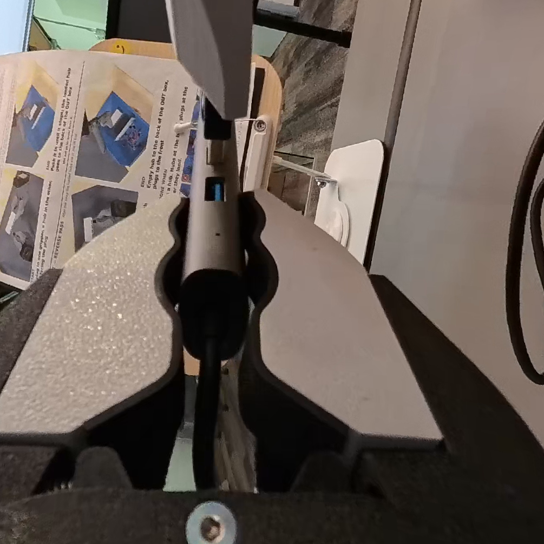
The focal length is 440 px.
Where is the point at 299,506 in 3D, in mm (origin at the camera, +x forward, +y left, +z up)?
(56, -3, -27)

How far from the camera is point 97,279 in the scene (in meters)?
0.088

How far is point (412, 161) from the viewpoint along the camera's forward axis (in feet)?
1.359

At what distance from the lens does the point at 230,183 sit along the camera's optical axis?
0.117 metres

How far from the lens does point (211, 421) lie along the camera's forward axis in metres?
0.095

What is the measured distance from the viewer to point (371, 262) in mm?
467

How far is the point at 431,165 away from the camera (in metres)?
0.386

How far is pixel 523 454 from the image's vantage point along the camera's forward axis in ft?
0.229

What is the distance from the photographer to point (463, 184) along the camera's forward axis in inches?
13.50

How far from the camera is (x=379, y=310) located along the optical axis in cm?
9.0
